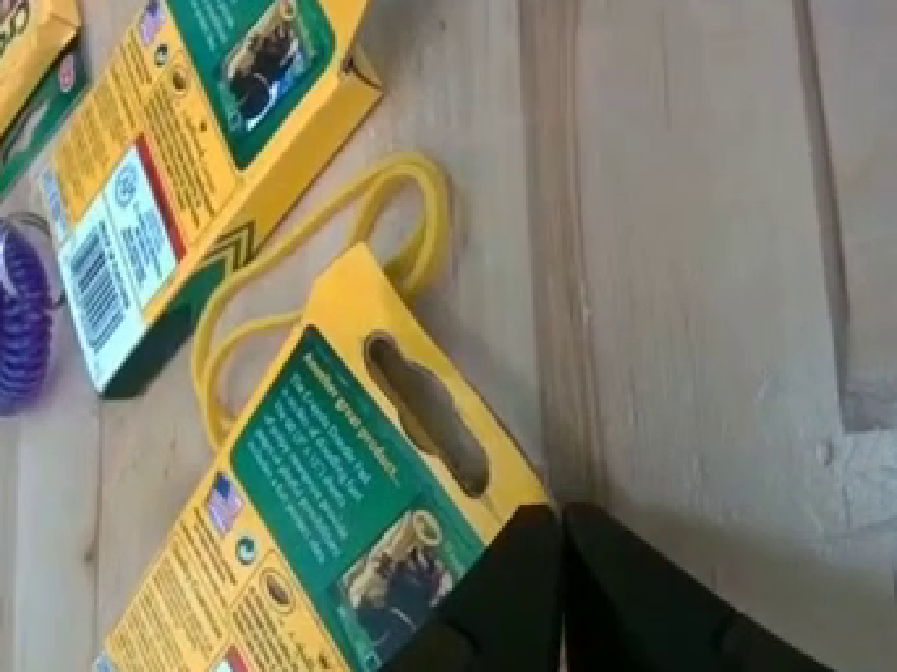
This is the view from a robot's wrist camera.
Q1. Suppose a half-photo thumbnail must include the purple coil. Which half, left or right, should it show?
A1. Left.

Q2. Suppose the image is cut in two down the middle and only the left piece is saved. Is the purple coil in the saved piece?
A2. Yes.

